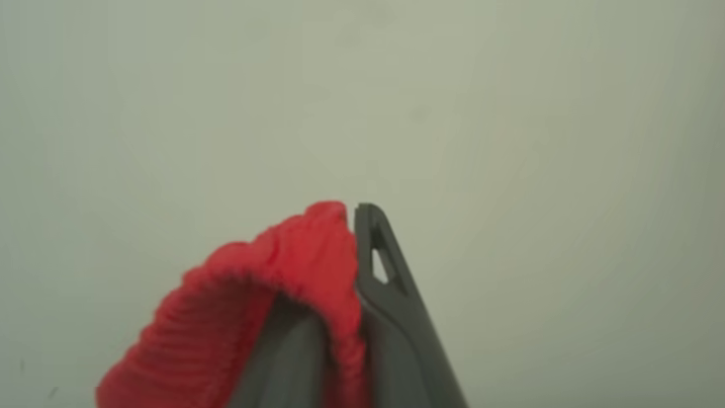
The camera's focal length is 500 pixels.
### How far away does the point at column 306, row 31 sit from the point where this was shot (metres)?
Looks like 0.392 metres.

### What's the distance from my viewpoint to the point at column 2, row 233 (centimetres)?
It's 40.6 centimetres away.

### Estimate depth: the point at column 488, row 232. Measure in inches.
Roughly 19.0 inches.

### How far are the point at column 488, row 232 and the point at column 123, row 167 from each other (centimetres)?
Straight line: 33.6 centimetres.

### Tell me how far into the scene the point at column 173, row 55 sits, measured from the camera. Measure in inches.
About 15.1 inches.

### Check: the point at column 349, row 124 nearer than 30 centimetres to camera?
No

